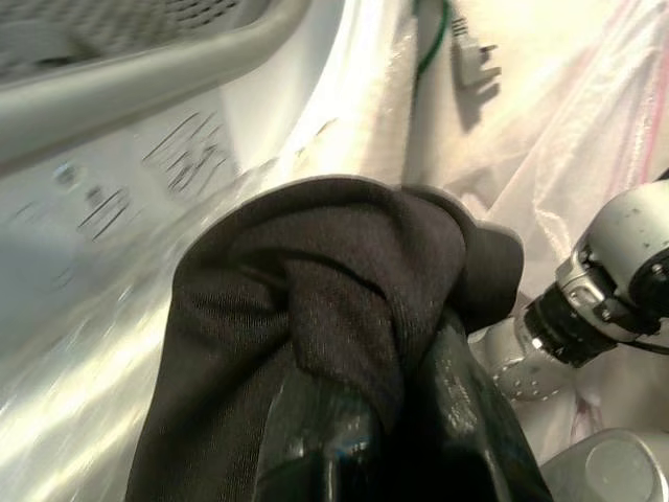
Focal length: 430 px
<question>What's the range from the camera to point (220, 468) (inches)? Tell me briefly.</question>
<answer>Close to 3.4 inches.</answer>
<question>Please tell me the depth of the cloth near (315, 294) as seen from the camera. Give it in inches. Tell me briefly.</question>
<answer>It's about 2.9 inches away.</answer>
<question>how far away is point (607, 232) from the camera in this shot
Give it in inches. Tell me briefly.</question>
<answer>Looks like 9.4 inches.</answer>
<question>I want to know how far point (366, 82) is from the camera. Give it in inches. Tell me briefly.</question>
<answer>Its depth is about 9.8 inches.</answer>
<question>ok so point (314, 364) and point (259, 66), which one is further away from the camera in this shot
Tell me briefly.</question>
<answer>Point (259, 66), it's more distant.</answer>
<question>Depth comparison between point (127, 345) and point (450, 20): which is farther? Tell me briefly.</question>
<answer>I think point (450, 20).</answer>
<question>Any idea how far the cloth near (315, 294) is from point (314, 364) (inches)? Tell me briefly.</question>
<answer>The distance is about 0.6 inches.</answer>
